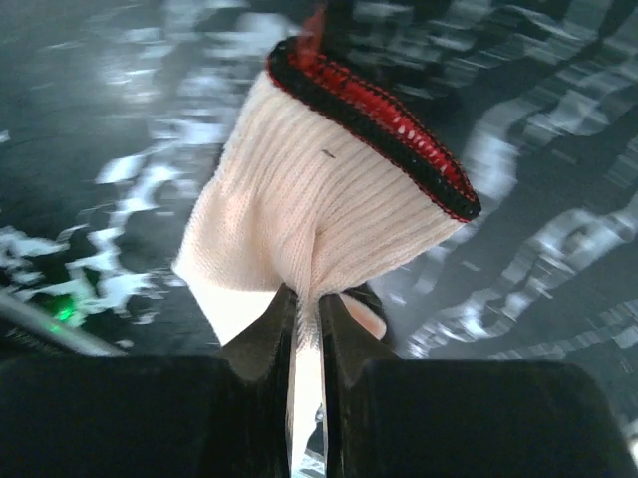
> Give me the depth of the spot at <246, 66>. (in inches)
about 4.6 in
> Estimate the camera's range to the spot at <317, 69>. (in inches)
about 4.4 in
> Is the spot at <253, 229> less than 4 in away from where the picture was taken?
no
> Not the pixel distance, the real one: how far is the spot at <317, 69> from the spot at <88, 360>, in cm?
about 10.1 cm
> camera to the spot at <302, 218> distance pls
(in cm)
about 12.5 cm
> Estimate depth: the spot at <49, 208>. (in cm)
about 14.1 cm
